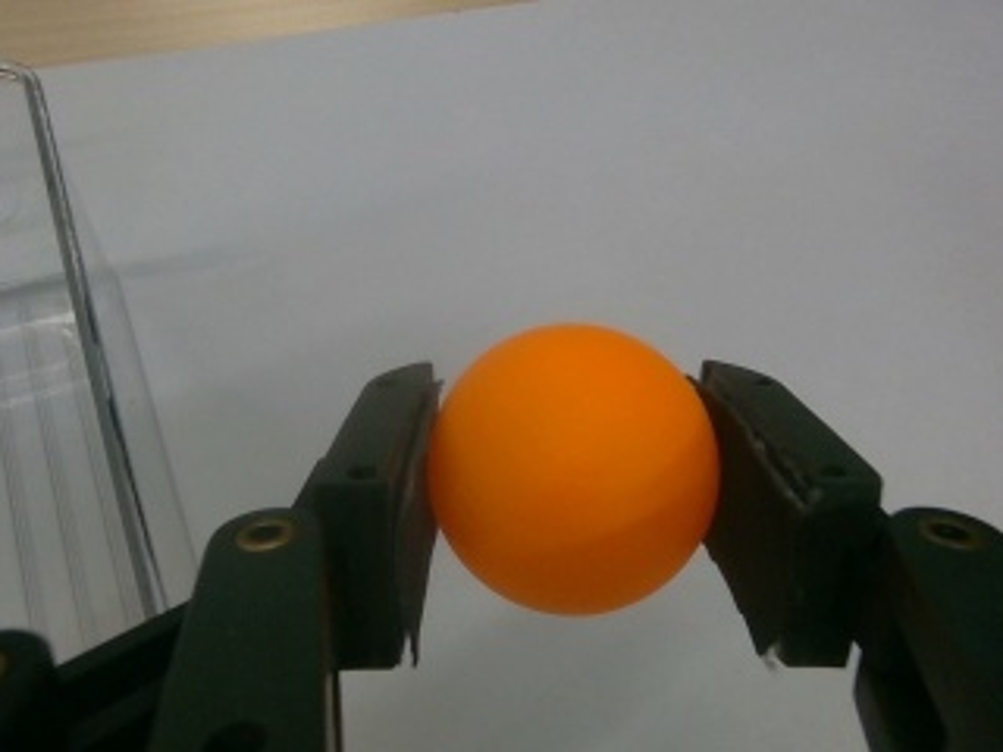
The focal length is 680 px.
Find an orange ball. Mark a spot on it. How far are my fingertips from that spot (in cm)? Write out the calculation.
Where the fingertips would meet: at (559, 421), depth: about 11.4 cm
Orange ball: at (572, 449), depth: about 7.3 cm
Forward = object depth - fingertip depth = 7.3 - 11.4 = -4.1 cm
Right of the fingertips: about -0.2 cm
Down from the fingertips: about 0.0 cm
Total distance = sqrt(forward^2 + right^2 + down^2) = sqrt((-4.1)^2 + (-0.2)^2 + 0.0^2) = 4.1 cm
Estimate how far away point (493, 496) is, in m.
0.078
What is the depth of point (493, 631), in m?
0.186
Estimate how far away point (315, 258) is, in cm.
24.1
